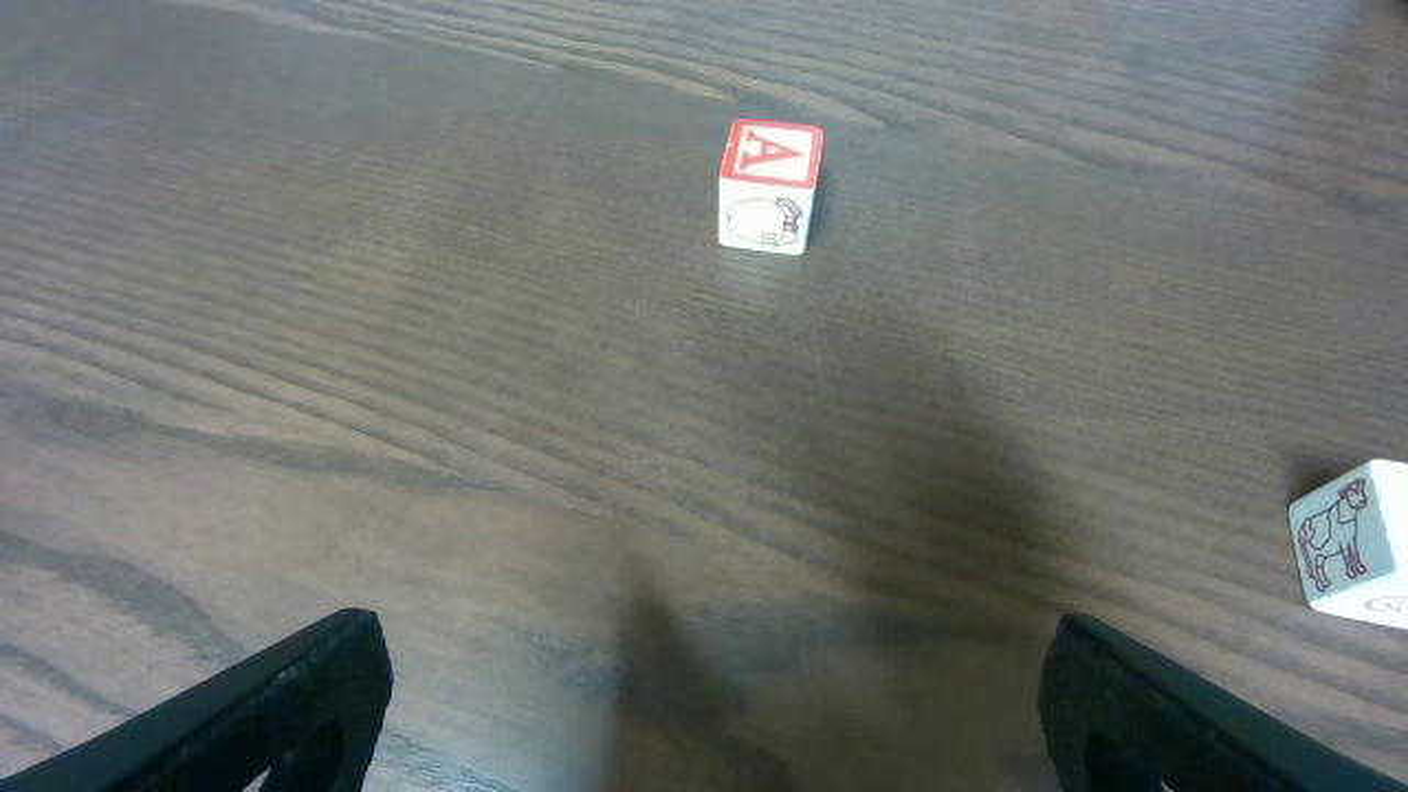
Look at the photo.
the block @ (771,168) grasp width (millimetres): 30
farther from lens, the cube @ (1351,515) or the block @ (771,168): block
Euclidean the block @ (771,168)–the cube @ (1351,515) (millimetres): 179
